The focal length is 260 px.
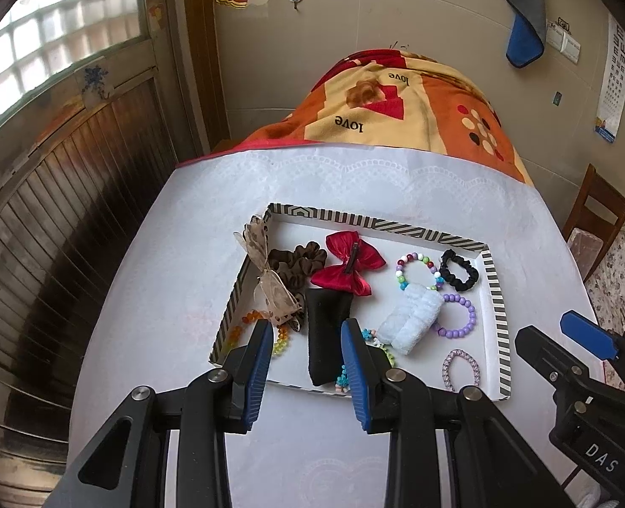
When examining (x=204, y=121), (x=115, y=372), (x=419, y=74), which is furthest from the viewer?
(x=204, y=121)

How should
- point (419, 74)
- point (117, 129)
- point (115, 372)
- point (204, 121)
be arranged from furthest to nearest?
point (204, 121), point (419, 74), point (117, 129), point (115, 372)

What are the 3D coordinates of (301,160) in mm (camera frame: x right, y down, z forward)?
(-17, -150, 400)

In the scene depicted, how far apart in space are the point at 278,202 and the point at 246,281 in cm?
13.9

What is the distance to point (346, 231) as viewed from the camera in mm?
357

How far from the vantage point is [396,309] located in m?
0.275

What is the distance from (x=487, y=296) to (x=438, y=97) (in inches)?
18.26

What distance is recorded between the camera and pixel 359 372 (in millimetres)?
80

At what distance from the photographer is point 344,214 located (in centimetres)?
34.4

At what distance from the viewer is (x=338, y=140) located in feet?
1.382

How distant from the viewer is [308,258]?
320 mm

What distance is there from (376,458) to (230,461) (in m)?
0.146

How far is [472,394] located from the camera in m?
0.063

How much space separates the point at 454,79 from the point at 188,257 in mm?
705

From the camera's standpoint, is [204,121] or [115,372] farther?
[204,121]

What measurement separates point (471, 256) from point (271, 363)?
1.055ft

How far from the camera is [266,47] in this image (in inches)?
20.42

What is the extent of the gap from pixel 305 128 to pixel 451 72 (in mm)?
436

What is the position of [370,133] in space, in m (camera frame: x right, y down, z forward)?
(0.104, -0.215, 0.420)

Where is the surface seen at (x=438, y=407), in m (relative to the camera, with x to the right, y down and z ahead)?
(0.041, 0.048, 0.065)

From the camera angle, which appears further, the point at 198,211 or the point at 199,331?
the point at 198,211

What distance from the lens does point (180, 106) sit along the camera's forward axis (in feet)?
1.716

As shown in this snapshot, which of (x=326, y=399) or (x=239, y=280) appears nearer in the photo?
(x=326, y=399)
